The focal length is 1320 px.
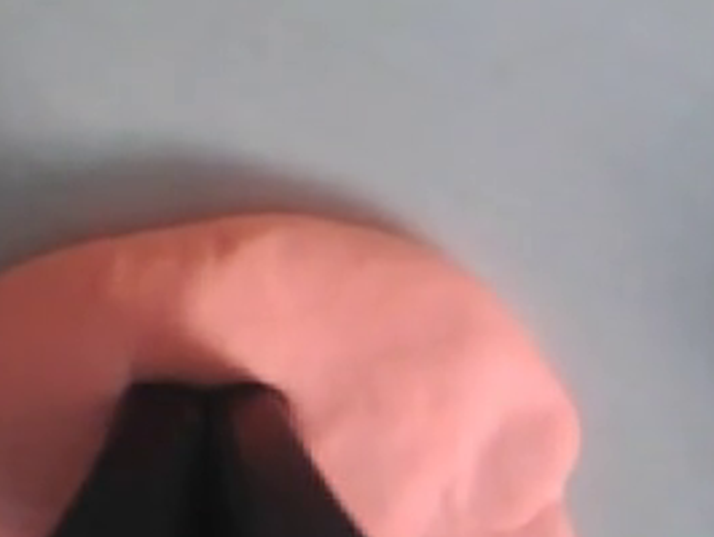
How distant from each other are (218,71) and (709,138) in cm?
4.3

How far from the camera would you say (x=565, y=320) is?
125 mm

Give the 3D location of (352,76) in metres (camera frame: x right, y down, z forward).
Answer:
(0.000, -0.017, 0.115)

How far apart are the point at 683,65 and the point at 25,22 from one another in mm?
57

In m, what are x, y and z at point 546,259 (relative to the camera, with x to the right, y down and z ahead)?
(0.017, -0.001, 0.123)

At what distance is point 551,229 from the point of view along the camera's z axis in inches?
4.79

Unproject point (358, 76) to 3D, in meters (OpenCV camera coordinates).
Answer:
(0.000, -0.017, 0.115)

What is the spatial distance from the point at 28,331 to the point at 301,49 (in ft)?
0.114

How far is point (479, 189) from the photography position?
12.0 cm

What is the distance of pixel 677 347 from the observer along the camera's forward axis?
0.126 meters

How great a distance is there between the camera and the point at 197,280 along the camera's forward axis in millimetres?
113

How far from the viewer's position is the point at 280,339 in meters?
0.116

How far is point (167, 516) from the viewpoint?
9.3cm

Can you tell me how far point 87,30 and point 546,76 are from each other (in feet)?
0.131

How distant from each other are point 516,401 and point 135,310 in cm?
3.5

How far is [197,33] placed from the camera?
0.370 feet

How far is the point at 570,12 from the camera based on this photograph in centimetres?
11.4

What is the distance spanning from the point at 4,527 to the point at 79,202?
31 millimetres
